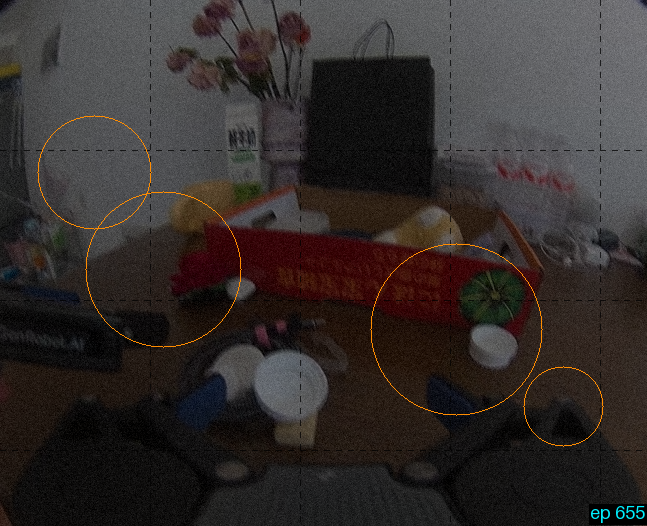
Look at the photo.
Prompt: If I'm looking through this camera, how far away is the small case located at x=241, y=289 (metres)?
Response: 0.311 metres.

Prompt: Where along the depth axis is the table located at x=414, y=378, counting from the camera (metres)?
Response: 0.212 metres.

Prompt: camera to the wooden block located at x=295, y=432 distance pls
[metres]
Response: 0.159 metres.

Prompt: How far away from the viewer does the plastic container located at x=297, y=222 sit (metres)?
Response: 0.407 metres.

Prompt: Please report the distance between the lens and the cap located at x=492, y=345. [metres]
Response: 0.228 metres.

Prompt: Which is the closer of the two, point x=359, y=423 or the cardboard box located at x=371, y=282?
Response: Point x=359, y=423.

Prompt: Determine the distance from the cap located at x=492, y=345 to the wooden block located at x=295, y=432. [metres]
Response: 0.170 metres.

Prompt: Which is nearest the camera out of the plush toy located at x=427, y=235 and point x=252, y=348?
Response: Point x=252, y=348.

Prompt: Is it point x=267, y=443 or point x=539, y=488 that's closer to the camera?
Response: Point x=539, y=488.

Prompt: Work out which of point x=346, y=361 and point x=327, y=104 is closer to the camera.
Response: Point x=346, y=361.

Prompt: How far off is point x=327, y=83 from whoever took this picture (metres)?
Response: 0.589 metres.

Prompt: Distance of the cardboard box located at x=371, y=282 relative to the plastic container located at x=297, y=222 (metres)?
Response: 0.164 metres.

